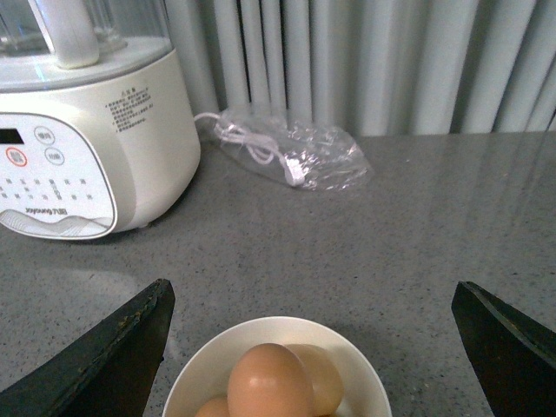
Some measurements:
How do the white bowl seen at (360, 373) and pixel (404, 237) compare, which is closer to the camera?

white bowl seen at (360, 373)

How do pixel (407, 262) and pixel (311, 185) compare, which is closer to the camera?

pixel (407, 262)

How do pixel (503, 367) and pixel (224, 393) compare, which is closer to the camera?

pixel (503, 367)

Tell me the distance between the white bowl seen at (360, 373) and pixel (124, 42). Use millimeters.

391

